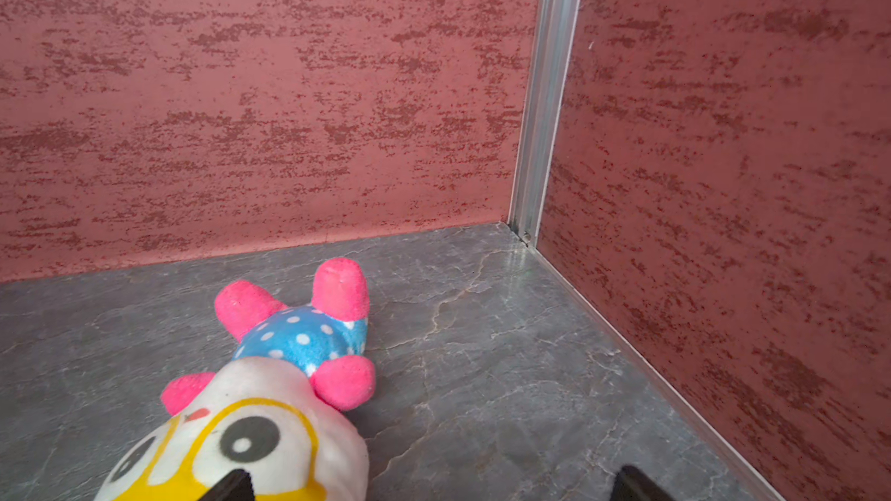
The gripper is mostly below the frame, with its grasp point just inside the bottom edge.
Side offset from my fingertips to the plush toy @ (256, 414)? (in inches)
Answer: Left 2.8 in
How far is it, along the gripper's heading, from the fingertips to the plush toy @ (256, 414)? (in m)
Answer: About 0.056 m
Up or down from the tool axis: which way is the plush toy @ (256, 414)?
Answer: Down
